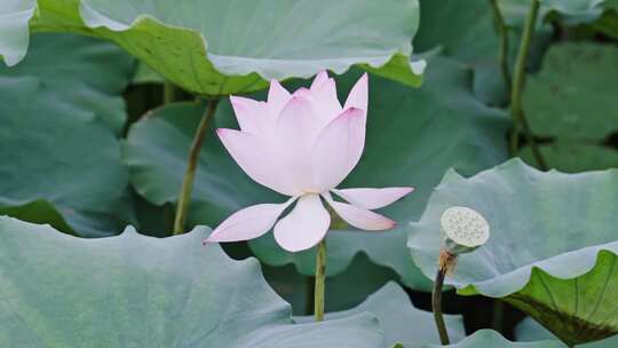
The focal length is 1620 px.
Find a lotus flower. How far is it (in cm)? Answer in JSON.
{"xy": [303, 163], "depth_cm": 159.8}
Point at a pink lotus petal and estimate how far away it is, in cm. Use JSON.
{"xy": [298, 140], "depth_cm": 160.4}
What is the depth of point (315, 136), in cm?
161.5
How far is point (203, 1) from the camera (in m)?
2.331
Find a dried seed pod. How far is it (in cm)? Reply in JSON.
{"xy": [464, 229], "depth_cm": 158.8}
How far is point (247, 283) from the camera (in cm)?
172.6
